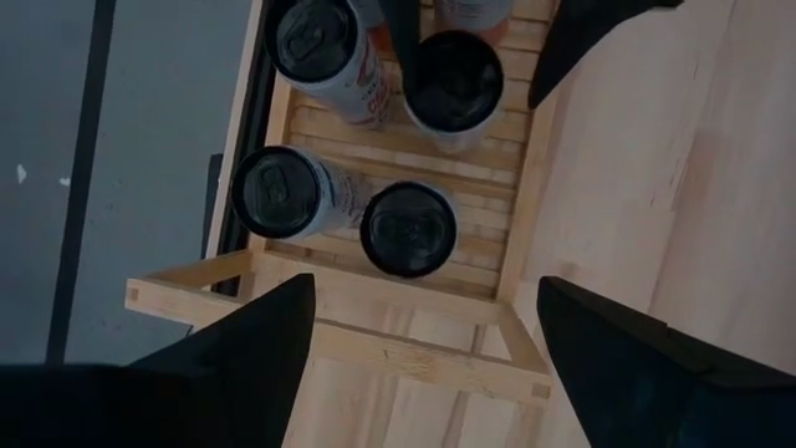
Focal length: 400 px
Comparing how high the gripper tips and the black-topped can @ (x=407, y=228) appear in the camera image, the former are lower.
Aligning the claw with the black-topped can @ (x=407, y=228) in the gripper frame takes 0.7 centimeters to the left and 2.3 centimeters down.
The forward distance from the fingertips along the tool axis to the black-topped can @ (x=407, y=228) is 11.7 centimeters.
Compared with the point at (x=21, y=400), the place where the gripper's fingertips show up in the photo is higher.
